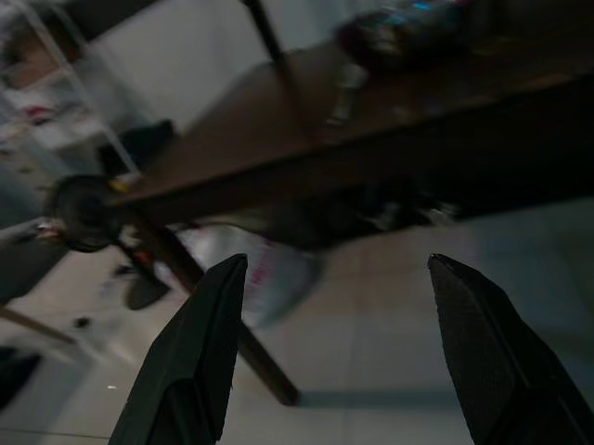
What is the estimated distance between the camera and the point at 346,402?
0.949 metres

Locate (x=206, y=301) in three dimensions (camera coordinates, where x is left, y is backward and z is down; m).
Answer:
(0.021, -0.086, 0.019)

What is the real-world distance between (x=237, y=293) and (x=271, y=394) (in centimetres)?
108.4

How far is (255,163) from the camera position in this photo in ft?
1.596

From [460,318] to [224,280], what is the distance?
6.1 centimetres

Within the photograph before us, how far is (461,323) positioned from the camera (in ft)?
0.305

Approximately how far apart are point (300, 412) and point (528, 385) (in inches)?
41.08

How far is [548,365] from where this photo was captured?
6.7cm

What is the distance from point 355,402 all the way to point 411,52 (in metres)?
0.808

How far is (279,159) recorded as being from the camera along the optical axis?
469 mm

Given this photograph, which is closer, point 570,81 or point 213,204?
point 570,81

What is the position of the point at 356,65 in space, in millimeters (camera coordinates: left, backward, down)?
(-94, -592, -239)

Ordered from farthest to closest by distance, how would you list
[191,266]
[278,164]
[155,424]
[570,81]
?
1. [191,266]
2. [278,164]
3. [570,81]
4. [155,424]

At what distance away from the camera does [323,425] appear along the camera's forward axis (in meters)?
0.931

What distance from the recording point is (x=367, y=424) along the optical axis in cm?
88.4

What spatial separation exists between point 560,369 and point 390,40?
1.763 ft

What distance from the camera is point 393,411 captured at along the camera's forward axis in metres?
0.879

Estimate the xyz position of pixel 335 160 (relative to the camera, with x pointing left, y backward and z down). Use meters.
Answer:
(-0.045, -0.446, -0.067)

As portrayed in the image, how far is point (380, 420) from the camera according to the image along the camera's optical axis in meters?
0.878

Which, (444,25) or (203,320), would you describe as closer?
(203,320)

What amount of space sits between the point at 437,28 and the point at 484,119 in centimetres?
19.2

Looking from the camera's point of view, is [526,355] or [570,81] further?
[570,81]

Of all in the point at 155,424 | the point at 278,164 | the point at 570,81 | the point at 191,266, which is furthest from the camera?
the point at 191,266
